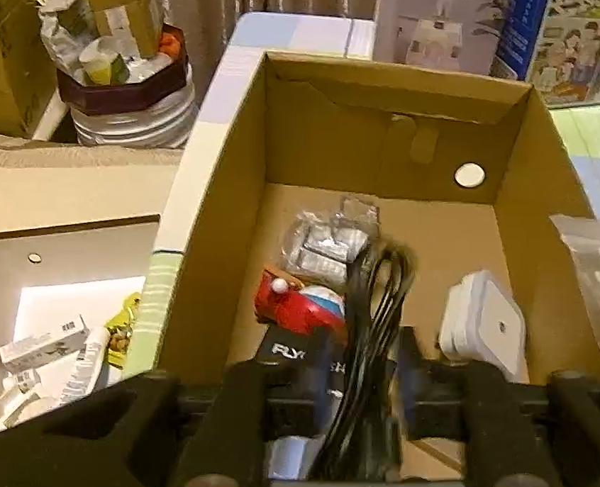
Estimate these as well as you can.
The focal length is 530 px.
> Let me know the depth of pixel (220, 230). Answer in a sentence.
The camera sees pixel (220, 230) at a depth of 30.4 cm.
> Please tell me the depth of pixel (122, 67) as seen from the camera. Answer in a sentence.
Pixel (122, 67) sits 100.8 cm from the camera.
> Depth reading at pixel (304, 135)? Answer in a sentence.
Seen from the camera, pixel (304, 135) lies at a depth of 42.7 cm.
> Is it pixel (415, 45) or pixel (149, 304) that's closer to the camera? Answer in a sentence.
In the comparison between pixel (415, 45) and pixel (149, 304), the closer to the camera is pixel (149, 304).
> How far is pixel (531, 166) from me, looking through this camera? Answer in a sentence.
By my estimate, pixel (531, 166) is 36.5 cm from the camera.
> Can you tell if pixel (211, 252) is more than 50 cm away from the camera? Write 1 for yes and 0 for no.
0
